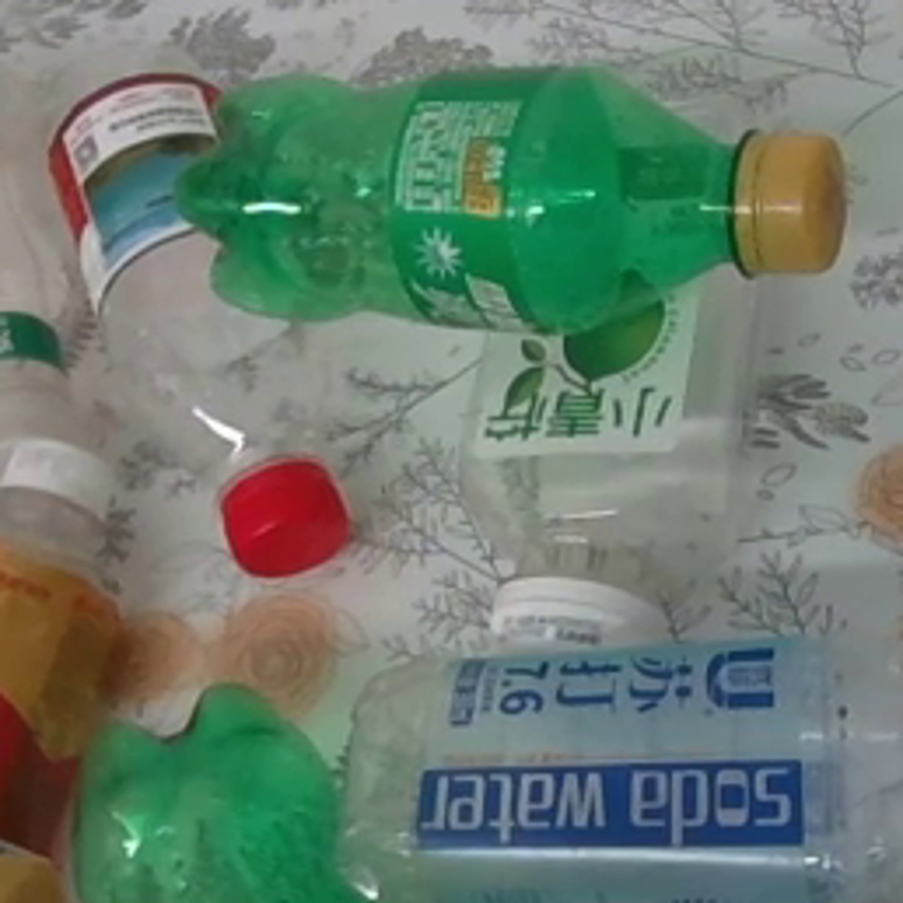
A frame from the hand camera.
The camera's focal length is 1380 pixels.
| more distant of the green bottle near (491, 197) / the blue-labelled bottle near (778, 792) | The green bottle |
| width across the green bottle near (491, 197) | 5.7 cm |
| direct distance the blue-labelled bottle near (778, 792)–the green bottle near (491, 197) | 13.6 cm |
